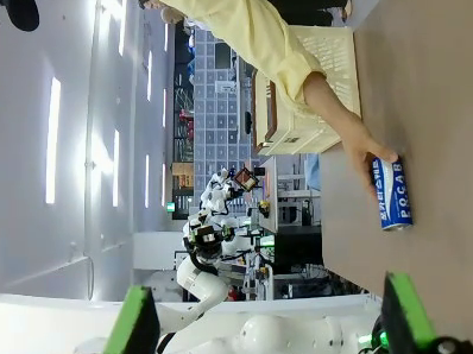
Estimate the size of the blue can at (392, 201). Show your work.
Real span ≈ 11.1 cm
Edge pixels: (386, 162), (397, 228)
Span in pixels = √((397 - 386)² + (228 - 162)²) = 67 px
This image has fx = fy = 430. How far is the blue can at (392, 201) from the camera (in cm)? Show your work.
Distance from the camera = focal length × real span / span in pixels = 430 × 11.1 / 67 = 71.2 cm
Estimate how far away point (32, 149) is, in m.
2.505
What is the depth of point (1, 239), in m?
2.123
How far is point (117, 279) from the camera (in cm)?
376.8
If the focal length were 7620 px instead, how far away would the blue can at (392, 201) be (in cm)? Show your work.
Distance from the camera = focal length × real span / span in pixels = 7620 × 11.1 / 67 = 1262.4 cm
